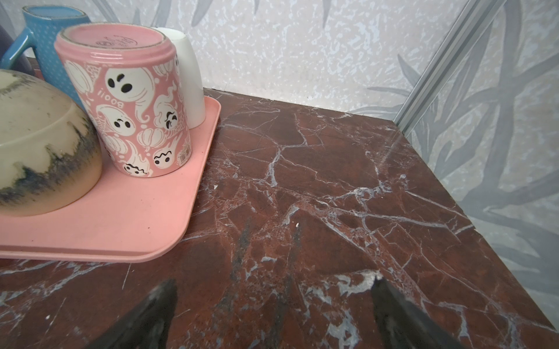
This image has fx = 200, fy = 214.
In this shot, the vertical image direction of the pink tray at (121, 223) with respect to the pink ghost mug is down.
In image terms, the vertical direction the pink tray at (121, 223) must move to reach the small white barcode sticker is up.
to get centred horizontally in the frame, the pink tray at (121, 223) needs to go right.
